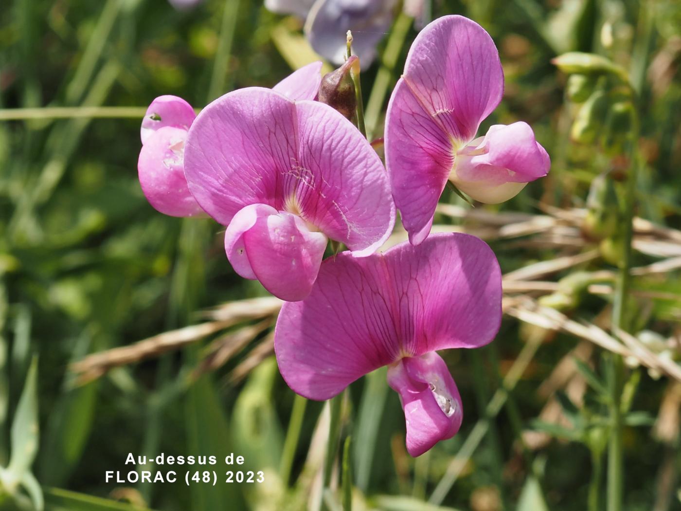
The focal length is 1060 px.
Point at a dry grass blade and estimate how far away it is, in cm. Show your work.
Pixel: (174, 337)
Endpoints: (74, 372), (280, 301)
Size in the image = √((280 - 74)² + (372 - 301)²) = 218 px
Actual size ≈ 3.1 cm
Distance = focal length × actual size / size in the image = 1060 × 3.1 / 218 = 15.1 cm
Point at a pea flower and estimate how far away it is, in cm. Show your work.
Pixel: (395, 327)
Endpoints: (280, 370), (499, 288)
Size in the image = √((499 - 280)² + (370 - 288)²) = 234 px
Actual size ≈ 2.4 cm
Distance = focal length × actual size / size in the image = 1060 × 2.4 / 234 = 10.9 cm
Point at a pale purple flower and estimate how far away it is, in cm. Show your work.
Pixel: (452, 126)
Endpoints: (423, 238), (452, 15)
Size in the image = √((452 - 423)² + (238 - 15)²) = 225 px
Actual size ≈ 2.3 cm
Distance = focal length × actual size / size in the image = 1060 × 2.3 / 225 = 10.8 cm
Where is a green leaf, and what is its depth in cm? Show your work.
Pixel: (368, 425)
Endpoints: (360, 489), (378, 369)
Size in the image = √((378 - 360)² + (489 - 369)²) = 121 px
Actual size ≈ 1.8 cm
Distance = focal length × actual size / size in the image = 1060 × 1.8 / 121 = 15.8 cm
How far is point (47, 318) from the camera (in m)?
0.213
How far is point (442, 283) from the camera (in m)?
0.109
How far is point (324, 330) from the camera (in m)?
0.109
